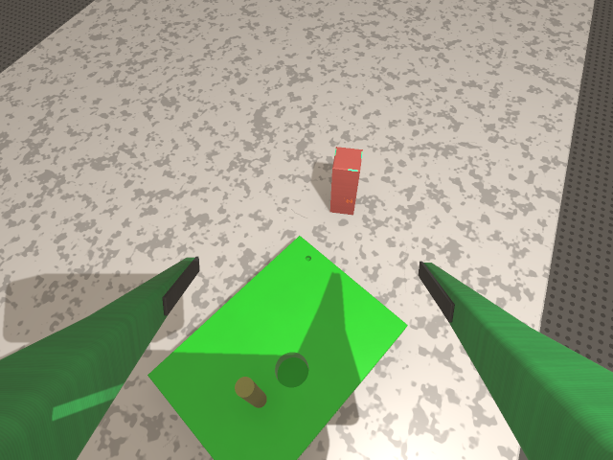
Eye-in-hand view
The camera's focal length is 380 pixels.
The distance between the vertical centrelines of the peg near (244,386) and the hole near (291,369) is 3.0 cm.
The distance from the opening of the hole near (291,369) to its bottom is 1.9 cm.
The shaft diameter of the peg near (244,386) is 1.1 cm.
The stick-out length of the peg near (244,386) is 6.1 cm.
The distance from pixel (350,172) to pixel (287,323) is 12.8 cm.
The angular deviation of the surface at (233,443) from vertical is 90 deg.
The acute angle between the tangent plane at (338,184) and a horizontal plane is 90 deg.
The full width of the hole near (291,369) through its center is 2.4 cm.
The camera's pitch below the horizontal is 60 deg.
